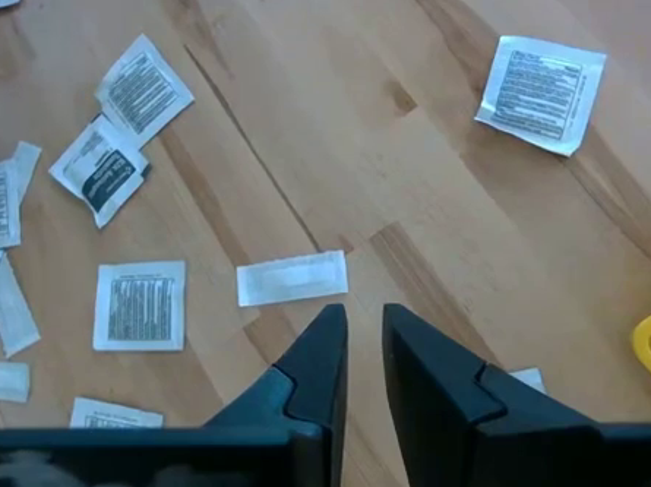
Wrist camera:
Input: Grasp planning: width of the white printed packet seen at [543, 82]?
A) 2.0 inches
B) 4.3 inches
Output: A)
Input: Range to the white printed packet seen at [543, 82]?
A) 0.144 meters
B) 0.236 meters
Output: B)
